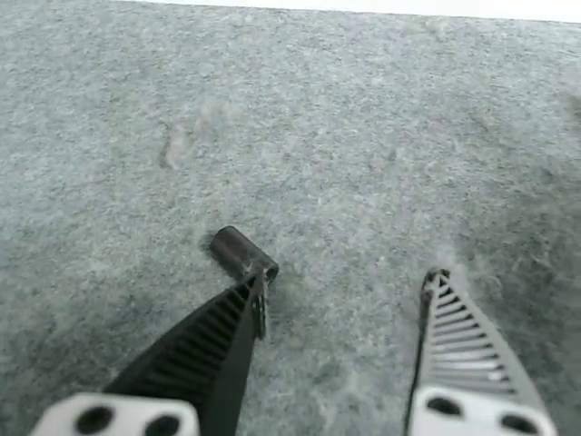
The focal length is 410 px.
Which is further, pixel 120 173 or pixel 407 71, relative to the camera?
pixel 407 71

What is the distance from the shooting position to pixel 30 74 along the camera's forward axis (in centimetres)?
31.9

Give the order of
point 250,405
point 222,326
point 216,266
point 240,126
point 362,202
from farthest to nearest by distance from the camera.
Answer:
point 240,126 > point 362,202 > point 216,266 > point 250,405 > point 222,326

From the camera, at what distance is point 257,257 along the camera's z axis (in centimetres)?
20.1

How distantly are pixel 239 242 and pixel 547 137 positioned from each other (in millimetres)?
227

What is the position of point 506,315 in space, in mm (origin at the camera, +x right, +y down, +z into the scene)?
(103, 47, 197)

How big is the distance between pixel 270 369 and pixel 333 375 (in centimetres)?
2.7

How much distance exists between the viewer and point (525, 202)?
243mm

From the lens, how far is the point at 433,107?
0.301m

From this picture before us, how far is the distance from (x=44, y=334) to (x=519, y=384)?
0.633ft

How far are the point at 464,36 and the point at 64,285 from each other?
0.369m

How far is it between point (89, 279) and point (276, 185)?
0.114 m

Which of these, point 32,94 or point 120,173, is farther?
point 32,94

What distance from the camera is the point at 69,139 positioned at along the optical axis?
0.272m

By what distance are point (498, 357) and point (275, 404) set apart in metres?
0.109

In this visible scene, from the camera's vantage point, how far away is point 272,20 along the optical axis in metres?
0.378

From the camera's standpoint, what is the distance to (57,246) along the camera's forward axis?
21.9cm

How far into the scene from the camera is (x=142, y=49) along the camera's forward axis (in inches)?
13.52

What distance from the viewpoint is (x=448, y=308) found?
0.106m

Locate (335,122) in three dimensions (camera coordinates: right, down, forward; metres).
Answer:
(0.032, -0.067, 0.288)

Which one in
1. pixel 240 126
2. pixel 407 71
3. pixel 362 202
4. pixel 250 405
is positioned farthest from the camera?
pixel 407 71

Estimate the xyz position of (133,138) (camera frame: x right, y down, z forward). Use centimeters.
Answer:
(-10.4, -5.3, 27.4)

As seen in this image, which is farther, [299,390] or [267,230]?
[267,230]
